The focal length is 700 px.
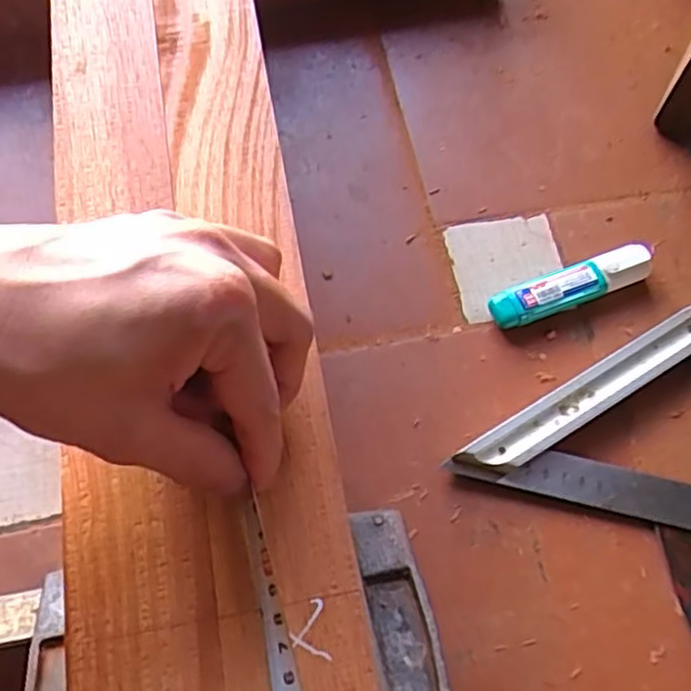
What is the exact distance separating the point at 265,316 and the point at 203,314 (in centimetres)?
4.3

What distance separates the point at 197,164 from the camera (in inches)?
13.30

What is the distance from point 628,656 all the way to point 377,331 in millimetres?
220

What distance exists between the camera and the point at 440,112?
0.499 metres

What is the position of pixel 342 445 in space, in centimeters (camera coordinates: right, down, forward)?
(-0.2, 5.7, 40.1)

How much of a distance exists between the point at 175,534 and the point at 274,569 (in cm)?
4.0

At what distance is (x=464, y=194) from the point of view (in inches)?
18.42

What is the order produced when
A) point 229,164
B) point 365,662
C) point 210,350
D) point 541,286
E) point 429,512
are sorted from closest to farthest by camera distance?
point 210,350, point 365,662, point 229,164, point 429,512, point 541,286

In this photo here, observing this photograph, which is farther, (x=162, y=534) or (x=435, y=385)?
(x=435, y=385)

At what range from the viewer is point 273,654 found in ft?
0.821

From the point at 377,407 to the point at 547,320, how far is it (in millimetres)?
119

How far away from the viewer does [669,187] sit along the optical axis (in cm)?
47.9

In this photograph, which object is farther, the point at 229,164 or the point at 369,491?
the point at 369,491

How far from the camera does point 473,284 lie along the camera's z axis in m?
0.440

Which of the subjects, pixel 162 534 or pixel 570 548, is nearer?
pixel 162 534

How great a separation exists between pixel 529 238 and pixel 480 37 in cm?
17.8

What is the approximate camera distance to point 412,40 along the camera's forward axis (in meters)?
0.526

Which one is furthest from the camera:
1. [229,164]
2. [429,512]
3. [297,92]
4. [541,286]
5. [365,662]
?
[297,92]

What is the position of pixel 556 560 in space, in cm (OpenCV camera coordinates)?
(11.2, 11.4, 37.2)

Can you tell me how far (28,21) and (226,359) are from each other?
0.389 meters

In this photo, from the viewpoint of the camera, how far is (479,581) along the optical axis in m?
0.367

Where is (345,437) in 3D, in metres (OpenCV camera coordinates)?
(0.000, 0.053, 0.403)

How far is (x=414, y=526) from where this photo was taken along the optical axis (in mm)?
378
